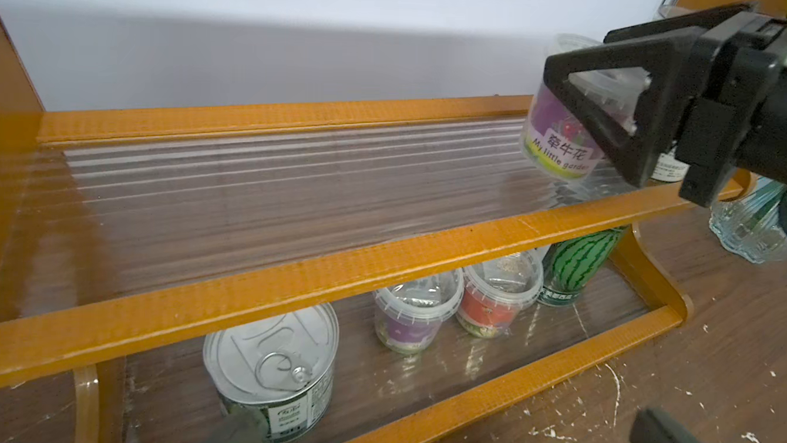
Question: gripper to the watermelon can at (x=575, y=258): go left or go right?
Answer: Right.

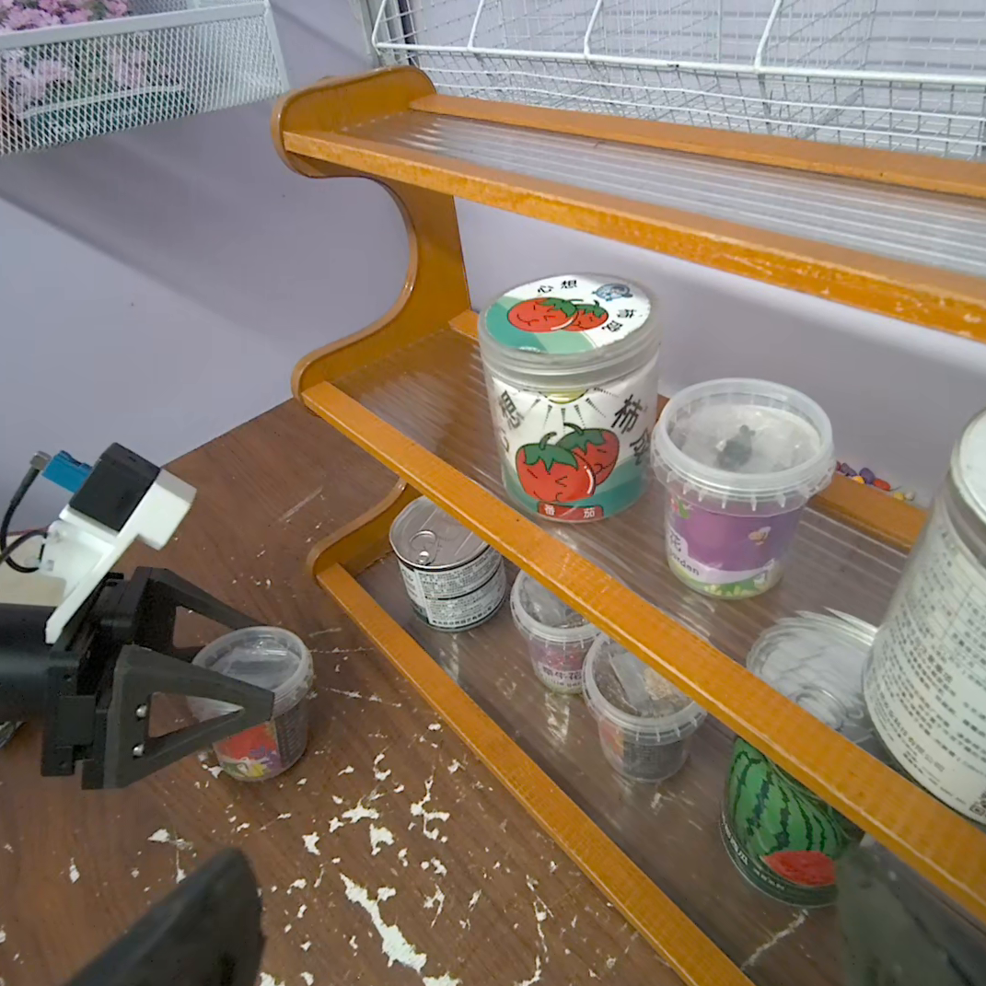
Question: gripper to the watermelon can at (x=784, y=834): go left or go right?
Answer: Right.

